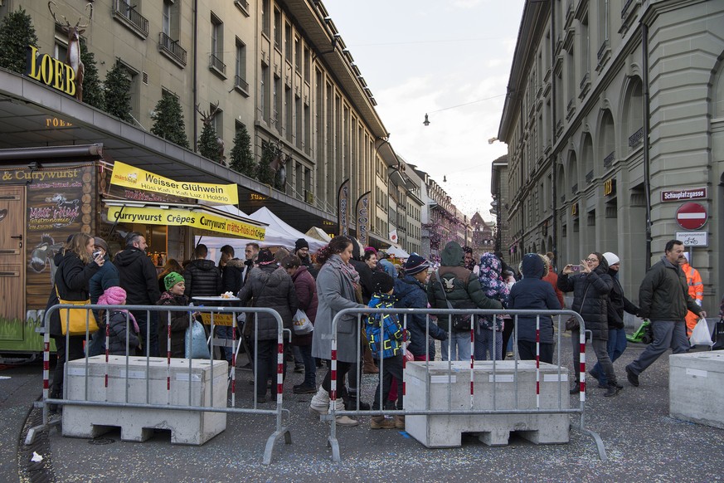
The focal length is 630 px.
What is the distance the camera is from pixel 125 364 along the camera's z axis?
18.1ft

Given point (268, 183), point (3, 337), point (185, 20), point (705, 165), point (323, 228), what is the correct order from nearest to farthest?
1. point (3, 337)
2. point (705, 165)
3. point (185, 20)
4. point (268, 183)
5. point (323, 228)

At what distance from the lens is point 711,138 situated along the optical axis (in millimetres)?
13984

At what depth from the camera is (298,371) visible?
30.4 feet

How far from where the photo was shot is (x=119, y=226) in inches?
380

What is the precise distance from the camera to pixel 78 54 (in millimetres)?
12305

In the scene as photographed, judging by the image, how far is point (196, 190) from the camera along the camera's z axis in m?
10.8

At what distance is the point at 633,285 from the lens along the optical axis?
58.5ft

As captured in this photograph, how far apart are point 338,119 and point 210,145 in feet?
82.6

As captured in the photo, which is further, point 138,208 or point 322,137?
point 322,137

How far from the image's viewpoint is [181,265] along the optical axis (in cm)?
1199

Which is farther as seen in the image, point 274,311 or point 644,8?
point 644,8

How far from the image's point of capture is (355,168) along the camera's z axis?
49.2m

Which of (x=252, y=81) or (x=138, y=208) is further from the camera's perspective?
(x=252, y=81)

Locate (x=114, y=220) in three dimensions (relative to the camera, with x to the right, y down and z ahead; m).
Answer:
(-3.43, -0.29, 8.73)

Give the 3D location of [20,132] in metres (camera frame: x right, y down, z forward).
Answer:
(-5.96, -1.90, 10.99)

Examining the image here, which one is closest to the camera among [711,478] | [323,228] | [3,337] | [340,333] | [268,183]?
[711,478]

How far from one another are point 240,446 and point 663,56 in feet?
44.2

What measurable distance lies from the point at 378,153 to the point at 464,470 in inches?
2413

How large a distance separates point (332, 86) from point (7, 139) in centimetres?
3183

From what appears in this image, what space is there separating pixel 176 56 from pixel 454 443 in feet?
55.5

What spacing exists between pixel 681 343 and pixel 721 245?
7.27 metres

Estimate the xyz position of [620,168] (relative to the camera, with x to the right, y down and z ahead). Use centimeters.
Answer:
(758, -215, 1844)
